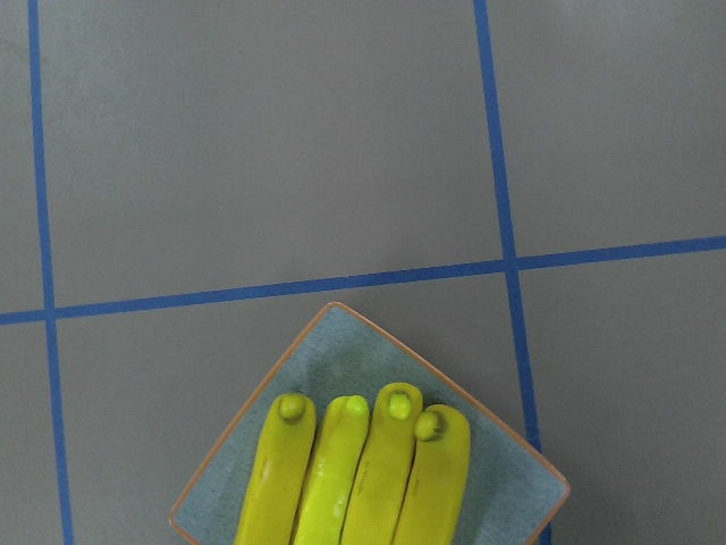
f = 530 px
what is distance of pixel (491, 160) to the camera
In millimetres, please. 428 millimetres.
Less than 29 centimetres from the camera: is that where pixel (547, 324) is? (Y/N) N.
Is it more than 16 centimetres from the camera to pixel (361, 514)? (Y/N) Y.
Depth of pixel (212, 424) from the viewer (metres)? 0.450 metres.
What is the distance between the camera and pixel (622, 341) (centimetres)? 41.0 centimetres.
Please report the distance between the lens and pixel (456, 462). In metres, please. 0.347 metres.
